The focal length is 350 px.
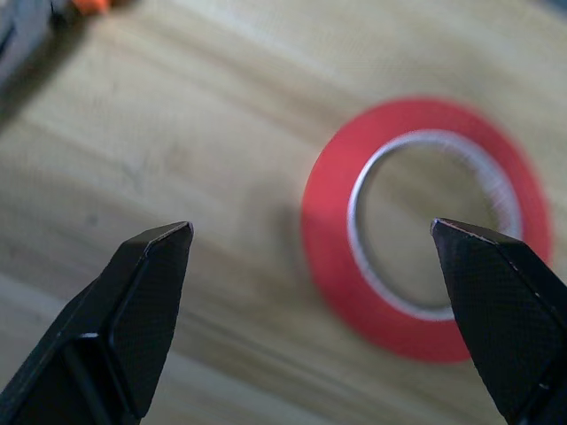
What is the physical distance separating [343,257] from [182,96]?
9.8cm

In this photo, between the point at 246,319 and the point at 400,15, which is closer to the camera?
the point at 246,319

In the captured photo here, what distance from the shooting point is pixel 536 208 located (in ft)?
0.547

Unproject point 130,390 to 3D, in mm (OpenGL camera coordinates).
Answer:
(-28, -33, -64)

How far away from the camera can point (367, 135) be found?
0.160 metres

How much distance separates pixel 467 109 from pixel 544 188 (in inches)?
2.13

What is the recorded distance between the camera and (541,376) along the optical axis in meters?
0.061

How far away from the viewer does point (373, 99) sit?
0.163m

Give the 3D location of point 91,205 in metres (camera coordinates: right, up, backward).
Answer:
(-0.075, 0.003, -0.139)

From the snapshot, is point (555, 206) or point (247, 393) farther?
point (555, 206)

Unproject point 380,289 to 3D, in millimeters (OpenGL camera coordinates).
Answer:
(44, -34, -151)

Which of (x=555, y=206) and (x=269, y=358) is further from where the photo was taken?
(x=555, y=206)

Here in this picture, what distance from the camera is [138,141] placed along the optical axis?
5.71 inches

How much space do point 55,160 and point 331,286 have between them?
0.409 feet

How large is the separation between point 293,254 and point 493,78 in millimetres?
136

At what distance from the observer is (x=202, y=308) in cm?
14.1

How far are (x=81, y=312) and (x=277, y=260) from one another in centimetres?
9.4

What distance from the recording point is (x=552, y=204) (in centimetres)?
16.8

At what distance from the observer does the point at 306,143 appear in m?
0.156

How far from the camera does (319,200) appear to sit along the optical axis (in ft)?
0.501
